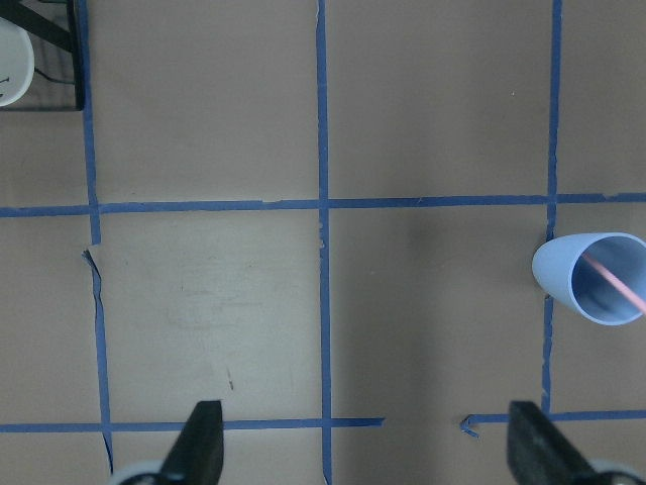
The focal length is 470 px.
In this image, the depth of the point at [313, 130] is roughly 484 mm.
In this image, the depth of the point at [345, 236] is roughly 495 mm.
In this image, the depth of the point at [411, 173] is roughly 489 mm.
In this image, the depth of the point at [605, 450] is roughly 518 mm.
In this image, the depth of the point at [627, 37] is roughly 478 mm.
